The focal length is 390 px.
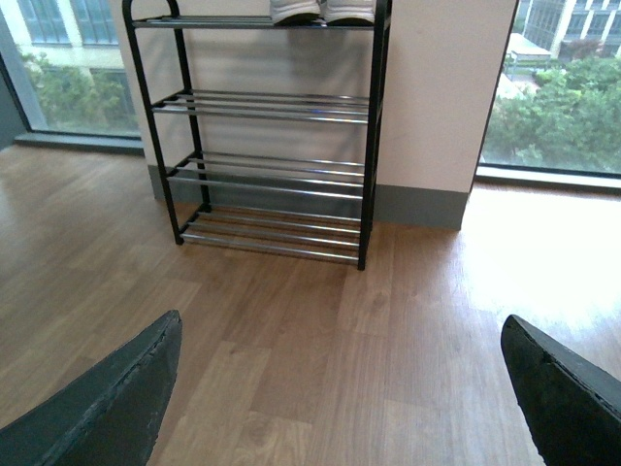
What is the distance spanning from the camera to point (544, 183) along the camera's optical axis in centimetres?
129.8

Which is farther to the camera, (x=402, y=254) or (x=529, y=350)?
(x=402, y=254)

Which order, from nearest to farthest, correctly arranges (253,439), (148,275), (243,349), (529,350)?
(529,350) → (253,439) → (243,349) → (148,275)

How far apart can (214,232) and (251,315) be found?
0.368 m

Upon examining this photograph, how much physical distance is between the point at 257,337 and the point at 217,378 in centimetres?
11.5

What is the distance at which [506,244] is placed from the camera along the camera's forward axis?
41.72 inches

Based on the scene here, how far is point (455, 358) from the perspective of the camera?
2.407 ft

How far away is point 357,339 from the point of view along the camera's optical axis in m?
0.778

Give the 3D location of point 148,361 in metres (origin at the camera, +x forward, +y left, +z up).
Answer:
(0.081, 0.034, -0.026)

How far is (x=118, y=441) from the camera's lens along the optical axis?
72 mm

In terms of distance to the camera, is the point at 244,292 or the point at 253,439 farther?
the point at 244,292

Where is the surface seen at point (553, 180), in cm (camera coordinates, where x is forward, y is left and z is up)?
(128.9, -81.7, 19.4)

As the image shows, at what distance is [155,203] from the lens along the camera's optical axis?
50.37 inches

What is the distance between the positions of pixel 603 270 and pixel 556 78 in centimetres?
64.1

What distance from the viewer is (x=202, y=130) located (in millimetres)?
1122

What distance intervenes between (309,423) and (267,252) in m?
0.500

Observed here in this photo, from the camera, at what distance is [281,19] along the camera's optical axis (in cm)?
69.7
